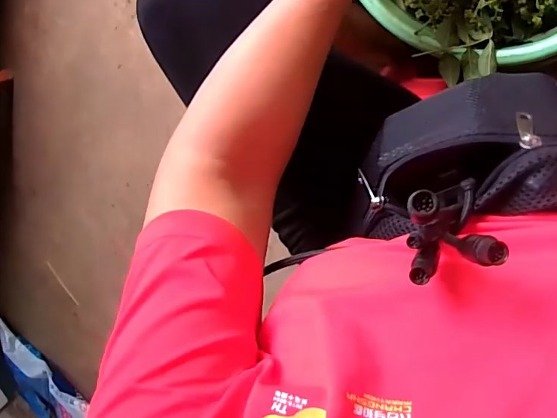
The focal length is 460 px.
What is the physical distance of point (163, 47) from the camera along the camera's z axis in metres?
0.405

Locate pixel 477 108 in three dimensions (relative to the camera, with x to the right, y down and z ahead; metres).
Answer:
(0.133, -0.069, 0.287)

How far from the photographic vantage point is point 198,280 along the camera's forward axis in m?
0.234

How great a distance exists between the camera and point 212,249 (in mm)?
248

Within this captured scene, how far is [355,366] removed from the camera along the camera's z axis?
0.612 feet

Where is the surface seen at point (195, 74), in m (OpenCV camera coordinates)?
(-0.080, -0.115, 0.400)

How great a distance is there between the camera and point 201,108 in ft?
0.969

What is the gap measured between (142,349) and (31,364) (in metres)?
1.800

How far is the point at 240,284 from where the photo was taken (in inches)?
9.89

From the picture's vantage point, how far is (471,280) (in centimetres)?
20.5

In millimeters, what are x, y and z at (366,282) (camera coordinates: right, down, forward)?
(43, 36, 226)

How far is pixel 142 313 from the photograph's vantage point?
227 mm

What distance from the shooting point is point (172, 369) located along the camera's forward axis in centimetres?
20.3
